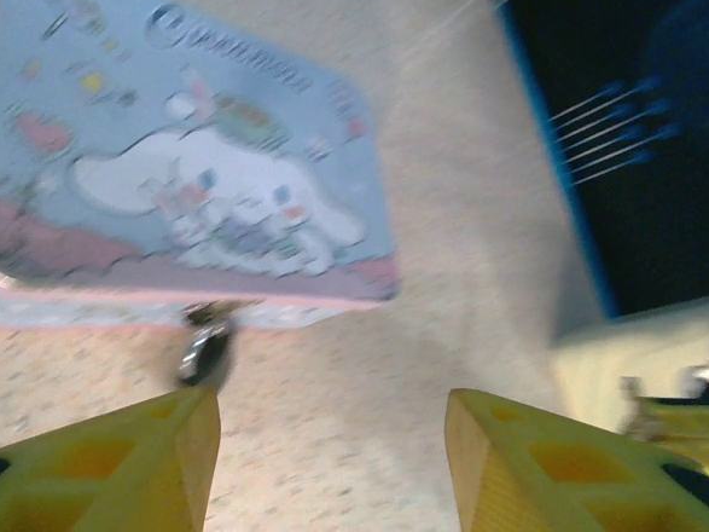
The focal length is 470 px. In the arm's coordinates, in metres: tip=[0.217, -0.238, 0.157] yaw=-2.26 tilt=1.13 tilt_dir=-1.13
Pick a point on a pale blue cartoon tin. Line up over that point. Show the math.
Pale blue cartoon tin: pixel (173, 163)
Spot straight below the gripper: (94, 448)
Offset right in the image ≈ -0.017 m (as if seen from straight overhead; perspective puts the point's pixel right of the landing spot)
Offset up in the image ≈ 0.093 m
Image right, in the arm's axes = (cos(yaw), sin(yaw)) = (cos(-2.26), sin(-2.26)) = (-0.636, -0.772)
Image up, in the arm's axes = (-sin(yaw), cos(yaw)) = (0.772, -0.636)
Move = offset right * image right + offset up * image up = -0.017 * (-0.636, -0.772) + 0.093 * (0.772, -0.636) = (0.083, -0.046) m
New position = tip + move = (0.217, -0.238) + (0.083, -0.046) = (0.300, -0.284) m
Length of the move = sqrt(0.083^2 + (-0.046)^2) = 0.095 m
Lined up before the move (within 0.02 m)? 0.095 >= 0.02, so no
